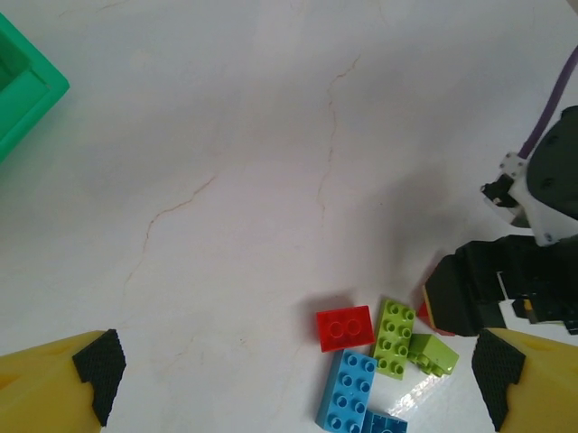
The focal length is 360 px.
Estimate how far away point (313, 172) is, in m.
0.356
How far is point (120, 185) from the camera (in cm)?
30.6
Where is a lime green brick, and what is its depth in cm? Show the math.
Position in the image: (396, 317)
Edge pixels: (385, 373), (399, 304)
Span in pixels = sqrt((399 - 385)^2 + (373 - 304)^2) = 70 px
Real span ≈ 6.2 cm
Distance = focal length * real span / span in pixels = 360 * 6.2 / 70 = 31.9 cm
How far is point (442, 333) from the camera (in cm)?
33.2
